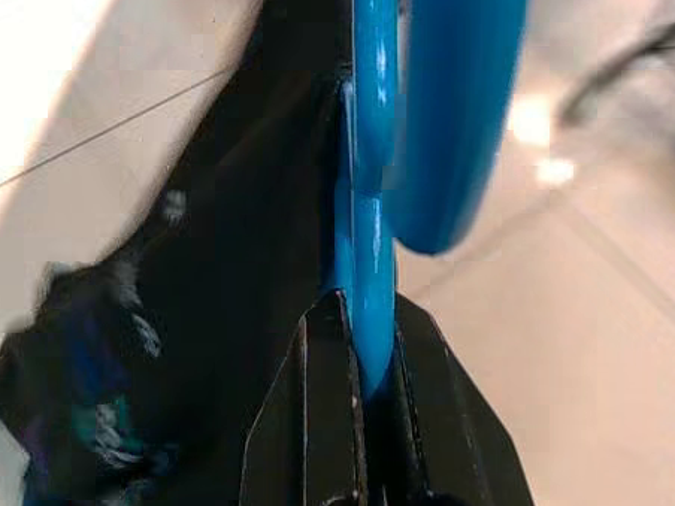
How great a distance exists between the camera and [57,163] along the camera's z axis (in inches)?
37.44

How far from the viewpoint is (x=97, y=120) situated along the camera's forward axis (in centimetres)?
99.2

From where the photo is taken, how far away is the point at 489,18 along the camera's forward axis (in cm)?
6.3

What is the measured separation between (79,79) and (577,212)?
873 mm

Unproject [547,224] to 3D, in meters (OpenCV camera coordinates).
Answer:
(0.334, -0.047, 0.977)

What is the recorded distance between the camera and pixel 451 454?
71mm

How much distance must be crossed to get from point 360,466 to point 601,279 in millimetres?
966

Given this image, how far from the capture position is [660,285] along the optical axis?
95.0 centimetres

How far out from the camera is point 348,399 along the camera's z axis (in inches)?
2.93

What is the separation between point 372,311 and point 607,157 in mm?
1077

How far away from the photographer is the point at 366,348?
82 millimetres

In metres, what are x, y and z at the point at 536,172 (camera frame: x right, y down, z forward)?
(0.331, -0.136, 1.015)

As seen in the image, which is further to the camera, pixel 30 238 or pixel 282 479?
pixel 30 238

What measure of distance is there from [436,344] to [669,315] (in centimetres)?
97.5

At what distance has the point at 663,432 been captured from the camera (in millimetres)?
857

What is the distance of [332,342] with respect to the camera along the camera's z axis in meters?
0.08

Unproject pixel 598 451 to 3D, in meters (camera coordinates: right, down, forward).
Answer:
(0.349, 0.265, 0.835)

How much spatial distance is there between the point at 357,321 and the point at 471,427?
0.02 m

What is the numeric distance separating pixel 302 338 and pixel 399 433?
0.02 m
